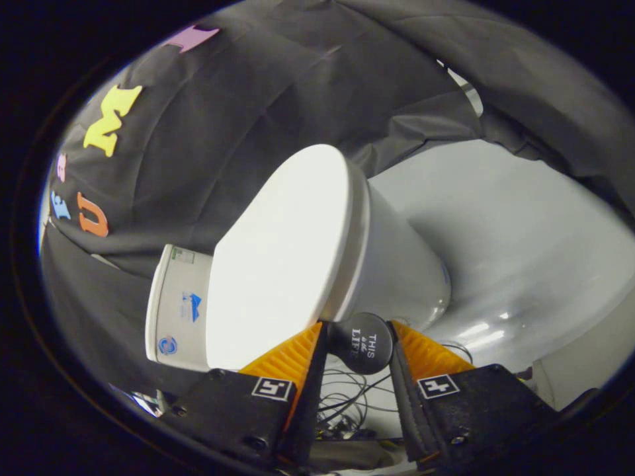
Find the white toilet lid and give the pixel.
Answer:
[286,244]

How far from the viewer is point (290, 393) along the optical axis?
0.06 metres

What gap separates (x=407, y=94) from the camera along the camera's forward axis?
54.6 cm

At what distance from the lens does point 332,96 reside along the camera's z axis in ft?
2.06

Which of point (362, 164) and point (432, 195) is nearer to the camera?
point (432, 195)

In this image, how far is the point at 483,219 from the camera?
0.41 meters

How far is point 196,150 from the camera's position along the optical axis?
27.65 inches

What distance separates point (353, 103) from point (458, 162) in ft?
1.54

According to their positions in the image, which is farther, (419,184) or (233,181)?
(233,181)

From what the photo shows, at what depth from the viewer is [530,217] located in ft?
0.99

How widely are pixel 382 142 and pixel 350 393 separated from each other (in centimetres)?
105.2

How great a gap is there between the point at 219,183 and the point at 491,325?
1.10 metres

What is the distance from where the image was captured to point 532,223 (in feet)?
0.96

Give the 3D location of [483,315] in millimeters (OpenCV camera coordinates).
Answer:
(331, 187, 308)

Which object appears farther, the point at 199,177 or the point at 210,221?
the point at 210,221

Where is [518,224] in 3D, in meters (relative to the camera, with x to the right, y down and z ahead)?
(0.455, -0.040, 0.325)

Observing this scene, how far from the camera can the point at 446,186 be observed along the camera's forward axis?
544 millimetres

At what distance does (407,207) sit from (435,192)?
108 mm
